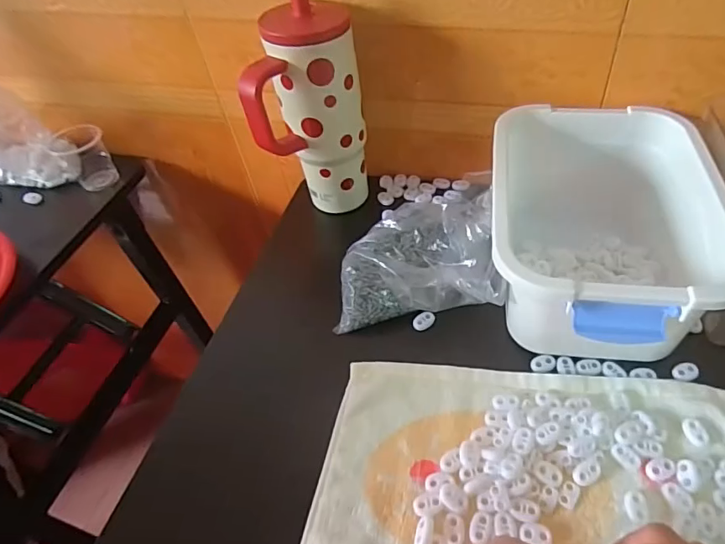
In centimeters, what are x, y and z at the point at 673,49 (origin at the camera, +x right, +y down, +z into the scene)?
(29.9, -21.4, 42.2)

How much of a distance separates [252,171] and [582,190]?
0.45 m

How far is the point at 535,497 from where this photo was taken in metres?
0.34

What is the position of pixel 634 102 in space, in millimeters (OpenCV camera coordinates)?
(285, -178, 465)

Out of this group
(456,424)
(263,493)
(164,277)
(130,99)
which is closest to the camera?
(456,424)

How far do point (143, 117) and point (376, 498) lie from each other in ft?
1.93

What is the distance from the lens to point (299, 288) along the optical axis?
0.59 metres

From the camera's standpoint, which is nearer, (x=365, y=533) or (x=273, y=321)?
(x=365, y=533)

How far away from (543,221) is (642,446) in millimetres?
248

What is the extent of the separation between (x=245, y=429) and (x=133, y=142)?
1.467ft

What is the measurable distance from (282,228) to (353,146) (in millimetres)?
135

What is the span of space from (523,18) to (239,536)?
576 mm

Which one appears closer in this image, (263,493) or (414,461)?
(414,461)

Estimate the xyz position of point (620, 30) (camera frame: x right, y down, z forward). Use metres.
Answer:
(0.245, -0.229, 0.422)

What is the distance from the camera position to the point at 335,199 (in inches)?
22.42

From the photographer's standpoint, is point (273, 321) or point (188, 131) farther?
point (188, 131)

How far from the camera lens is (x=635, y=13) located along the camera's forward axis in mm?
407

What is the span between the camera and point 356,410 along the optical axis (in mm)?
410

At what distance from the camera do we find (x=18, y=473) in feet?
2.89

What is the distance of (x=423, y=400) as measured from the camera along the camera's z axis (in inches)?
16.01

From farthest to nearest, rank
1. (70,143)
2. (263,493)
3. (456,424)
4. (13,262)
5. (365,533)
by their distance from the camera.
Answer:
(70,143)
(13,262)
(263,493)
(456,424)
(365,533)

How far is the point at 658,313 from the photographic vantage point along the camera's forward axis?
0.33 metres

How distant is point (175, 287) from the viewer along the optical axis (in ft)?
2.81
